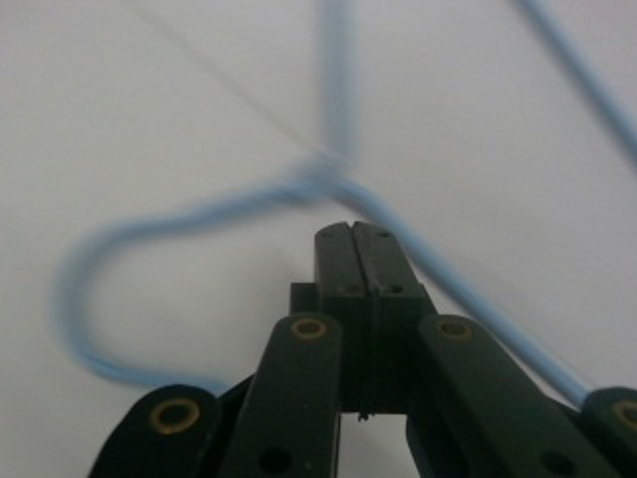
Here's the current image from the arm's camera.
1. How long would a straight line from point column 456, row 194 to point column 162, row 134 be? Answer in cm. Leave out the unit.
10.5
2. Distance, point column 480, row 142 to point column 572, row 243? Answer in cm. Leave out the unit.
4.5
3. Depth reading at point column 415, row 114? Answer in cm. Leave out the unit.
15.5
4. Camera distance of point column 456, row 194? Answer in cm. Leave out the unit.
14.5
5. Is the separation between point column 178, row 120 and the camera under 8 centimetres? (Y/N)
N
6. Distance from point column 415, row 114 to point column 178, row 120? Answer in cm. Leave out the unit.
8.5
